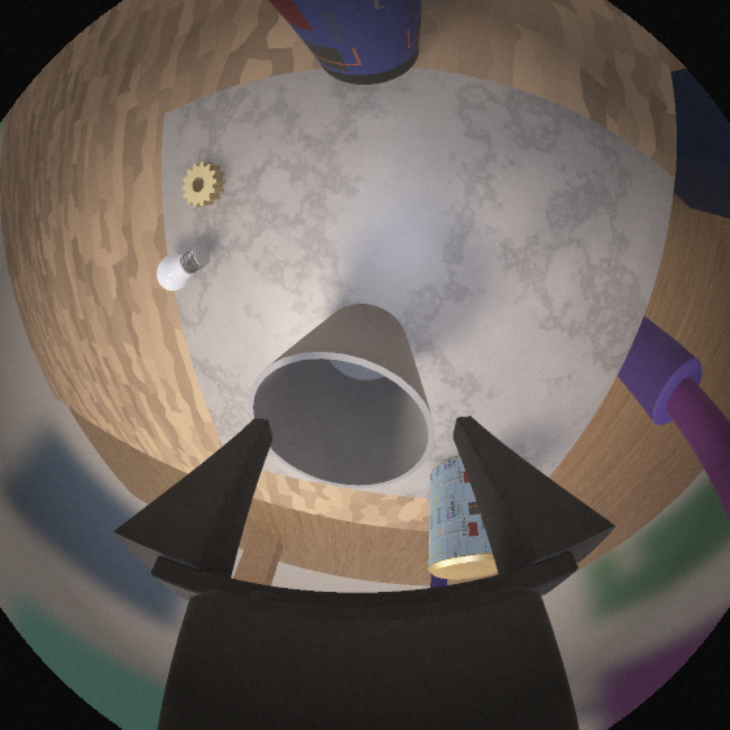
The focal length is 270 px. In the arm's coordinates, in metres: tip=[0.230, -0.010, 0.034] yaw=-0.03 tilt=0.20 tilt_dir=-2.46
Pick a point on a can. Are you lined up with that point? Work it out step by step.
Can: pixel (456, 525)
Spot straight below the gripper: (384, 323)
Error right in the image ≈ 0.073 m
Error up in the image ≈ -0.137 m
Image right, in the arm's axes = (cos(yaw), sin(yaw)) = (cos(-0.03), sin(-0.03)) = (1.000, -0.030)
Image up, in the arm's axes = (-sin(yaw), cos(yaw)) = (0.030, 1.000)
Move = error right × image right + error up × image up = 0.073 × (1.000, -0.030) + (-0.137) × (0.030, 1.000) = (0.069, -0.139) m
Target = tip + move = (0.230, -0.010) + (0.069, -0.139) = (0.299, -0.149) m
Length of the move = √(0.069² + (-0.139)²) = 0.155 m
Lined up (within 0.02 m)? 0.155 ≥ 0.02, so no
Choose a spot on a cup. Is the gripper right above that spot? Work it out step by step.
Cup: pixel (347, 402)
Spot straight below the gripper: (384, 323)
Error right in the image ≈ -0.022 m
Error up in the image ≈ -0.052 m
Image right, in the arm's axes = (cos(yaw), sin(yaw)) = (cos(-0.03), sin(-0.03)) = (1.000, -0.030)
Image up, in the arm's axes = (-sin(yaw), cos(yaw)) = (0.030, 1.000)
Move = error right × image right + error up × image up = -0.022 × (1.000, -0.030) + (-0.052) × (0.030, 1.000) = (-0.024, -0.051) m
Target = tip + move = (0.230, -0.010) + (-0.024, -0.051) = (0.206, -0.061) m
Length of the move = √((-0.024)² + (-0.051)²) = 0.056 m
Lined up (within 0.02 m)? 0.056 ≥ 0.02, so no
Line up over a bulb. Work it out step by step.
Bulb: pixel (181, 267)
Spot straight below the gripper: (384, 323)
Error right in the image ≈ -0.144 m
Error up in the image ≈ 0.049 m
Image right, in the arm's axes = (cos(yaw), sin(yaw)) = (cos(-0.03), sin(-0.03)) = (1.000, -0.030)
Image up, in the arm's axes = (-sin(yaw), cos(yaw)) = (0.030, 1.000)
Move = error right × image right + error up × image up = -0.144 × (1.000, -0.030) + 0.049 × (0.030, 1.000) = (-0.143, 0.053) m
Target = tip + move = (0.230, -0.010) + (-0.143, 0.053) = (0.087, 0.043) m
Length of the move = √((-0.143)² + 0.053²) = 0.153 m
Lined up already (within 0.02 m)? 0.153 ≥ 0.02, so no
